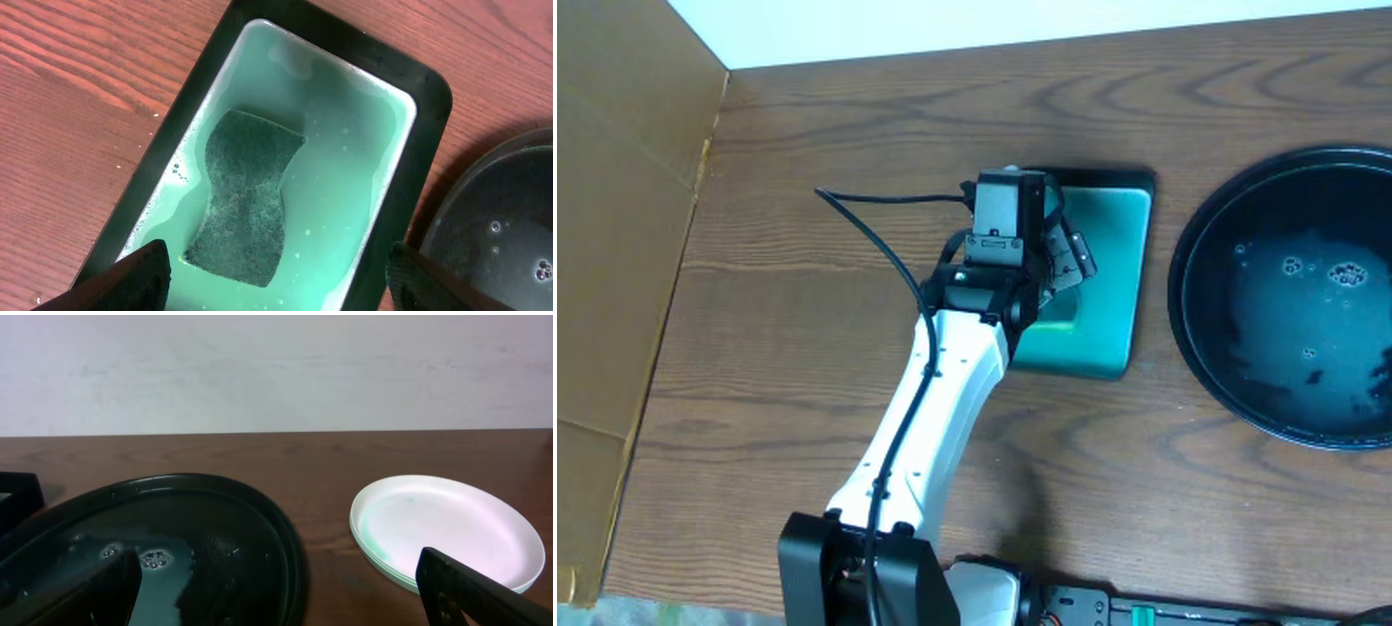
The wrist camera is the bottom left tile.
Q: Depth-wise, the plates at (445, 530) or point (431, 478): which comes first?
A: The plates at (445, 530), I think.
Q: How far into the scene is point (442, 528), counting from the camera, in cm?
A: Maybe 33.0 cm.
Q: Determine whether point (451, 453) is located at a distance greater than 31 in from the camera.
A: no
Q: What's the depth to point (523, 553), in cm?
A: Its depth is about 27.9 cm.
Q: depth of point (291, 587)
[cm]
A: About 26.7 cm.
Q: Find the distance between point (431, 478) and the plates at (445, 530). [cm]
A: approx 7.9 cm
